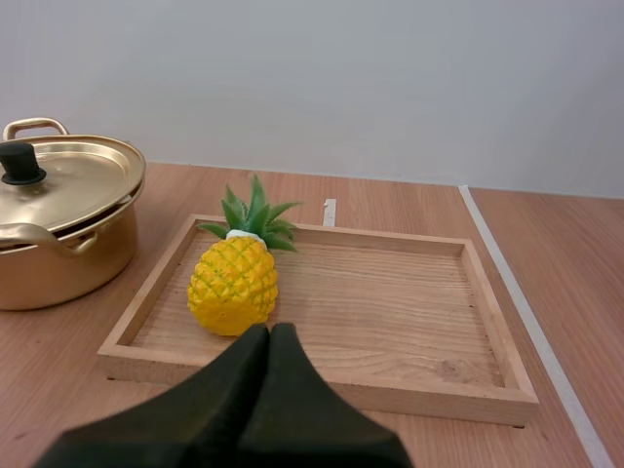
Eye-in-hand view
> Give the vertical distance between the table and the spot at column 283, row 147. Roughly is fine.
Around 3 centimetres.
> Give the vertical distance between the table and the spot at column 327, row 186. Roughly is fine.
Around 0 centimetres.
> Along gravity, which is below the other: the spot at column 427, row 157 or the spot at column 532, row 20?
The spot at column 427, row 157.
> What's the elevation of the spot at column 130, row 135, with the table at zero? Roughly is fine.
Around 3 centimetres.
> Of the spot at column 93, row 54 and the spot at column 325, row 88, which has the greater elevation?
The spot at column 93, row 54.
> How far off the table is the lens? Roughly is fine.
Around 22 centimetres.
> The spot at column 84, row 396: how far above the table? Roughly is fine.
Around 0 centimetres.
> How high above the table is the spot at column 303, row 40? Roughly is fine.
Around 16 centimetres.
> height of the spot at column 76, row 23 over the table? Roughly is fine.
Around 16 centimetres.
